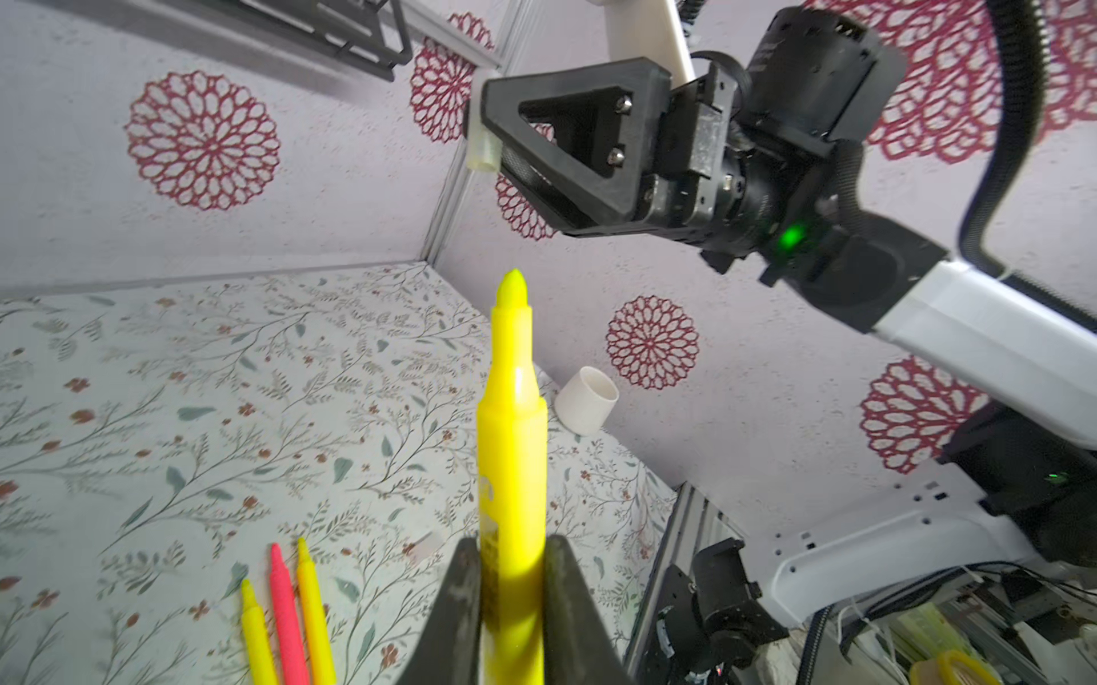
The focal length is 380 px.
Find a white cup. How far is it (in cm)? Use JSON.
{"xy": [584, 409], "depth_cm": 66.7}
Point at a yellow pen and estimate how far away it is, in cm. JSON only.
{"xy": [512, 444], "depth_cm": 7.6}
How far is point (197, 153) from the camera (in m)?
0.500
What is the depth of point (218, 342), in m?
0.490
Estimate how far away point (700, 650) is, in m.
0.425
